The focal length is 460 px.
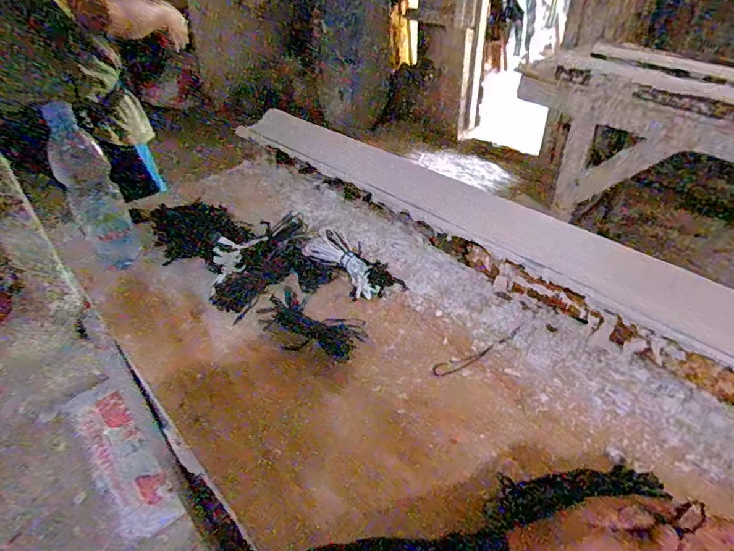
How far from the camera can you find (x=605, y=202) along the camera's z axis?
1.42m

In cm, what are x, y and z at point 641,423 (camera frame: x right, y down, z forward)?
(28.7, 15.5, 48.2)

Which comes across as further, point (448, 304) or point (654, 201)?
point (654, 201)

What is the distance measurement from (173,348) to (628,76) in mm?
1285

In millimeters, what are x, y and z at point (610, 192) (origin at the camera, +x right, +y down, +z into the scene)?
(738, -252, 1396)

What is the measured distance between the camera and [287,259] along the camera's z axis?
2.132ft

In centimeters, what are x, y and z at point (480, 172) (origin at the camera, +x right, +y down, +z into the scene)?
(62.0, -56.3, 251.6)

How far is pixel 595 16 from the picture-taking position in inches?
76.63

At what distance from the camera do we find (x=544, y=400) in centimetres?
51.0

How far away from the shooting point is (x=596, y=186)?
1.41 meters

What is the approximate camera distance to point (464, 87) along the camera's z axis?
8.463ft

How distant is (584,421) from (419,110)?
254.1 centimetres

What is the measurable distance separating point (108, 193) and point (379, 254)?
39.4 cm

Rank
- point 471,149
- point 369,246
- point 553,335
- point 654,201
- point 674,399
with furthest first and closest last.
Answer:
point 471,149 > point 654,201 > point 369,246 > point 553,335 > point 674,399

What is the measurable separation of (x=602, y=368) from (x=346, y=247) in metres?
0.37

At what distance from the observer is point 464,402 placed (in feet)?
1.67

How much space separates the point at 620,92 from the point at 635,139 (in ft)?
0.44

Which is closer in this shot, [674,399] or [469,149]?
[674,399]

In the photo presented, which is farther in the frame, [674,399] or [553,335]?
[553,335]

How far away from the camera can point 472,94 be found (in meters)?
2.58

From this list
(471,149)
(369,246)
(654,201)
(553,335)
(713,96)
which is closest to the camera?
(553,335)

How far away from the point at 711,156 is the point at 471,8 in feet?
5.29

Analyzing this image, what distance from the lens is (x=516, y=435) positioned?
475 mm
